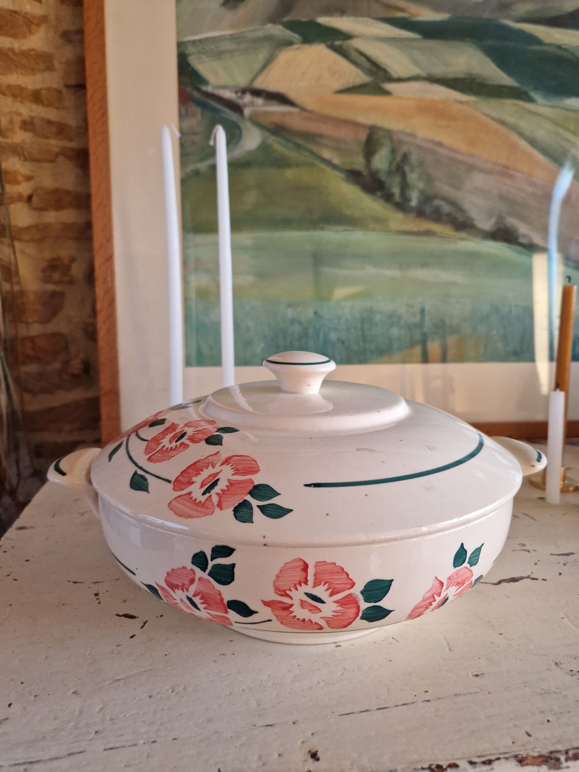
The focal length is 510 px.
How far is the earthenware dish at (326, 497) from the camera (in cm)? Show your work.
Endpoints: (49, 478), (543, 456)
Actual size ≈ 31.4 cm
Size in pixels = sqrt((543 - 49)^2 + (478 - 456)^2) = 494 px
Depth = focal length * actual size / size in pixels = 510 * 31.4 / 494 = 32.4 cm
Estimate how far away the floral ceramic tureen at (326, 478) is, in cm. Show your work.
Endpoints: (50, 478), (543, 457)
Actual size ≈ 31.4 cm
Size in pixels = sqrt((543 - 50)^2 + (478 - 457)^2) = 493 px
Depth = focal length * actual size / size in pixels = 510 * 31.4 / 493 = 32.5 cm
